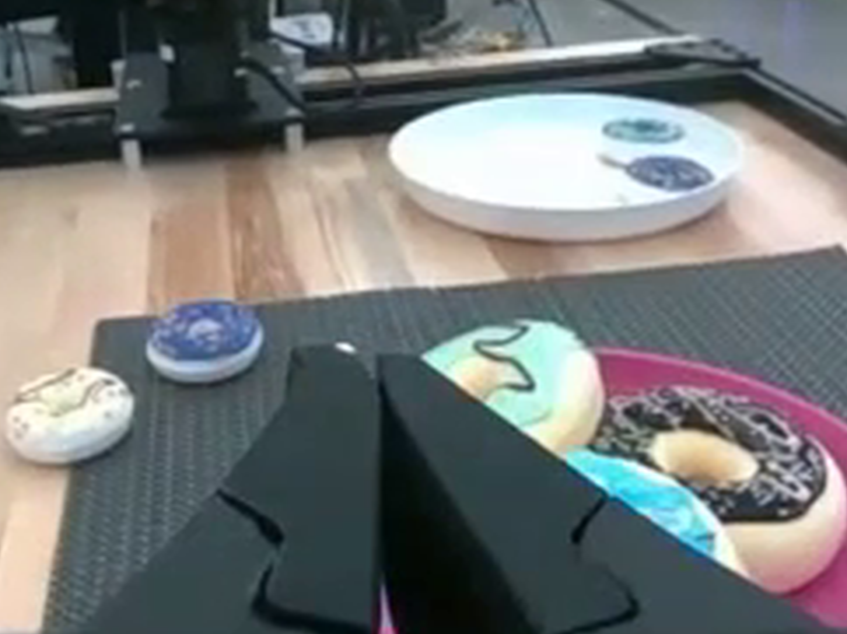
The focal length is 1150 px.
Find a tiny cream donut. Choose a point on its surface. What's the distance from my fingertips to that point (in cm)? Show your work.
Where the fingertips would meet: at (375, 396), depth: about 10.9 cm
Tiny cream donut: at (68, 422), depth: about 42.5 cm
Forward = object depth - fingertip depth = 42.5 - 10.9 = 31.6 cm
Right of the fingertips: about -8.4 cm
Down from the fingertips: about 6.3 cm
Straight-line distance = sqrt(forward^2 + right^2 + down^2) = sqrt(31.6^2 + (-8.4)^2 + 6.3^2) = 33.3 cm
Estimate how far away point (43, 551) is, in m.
0.379
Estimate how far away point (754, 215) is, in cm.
58.7
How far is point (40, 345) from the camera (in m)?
0.517
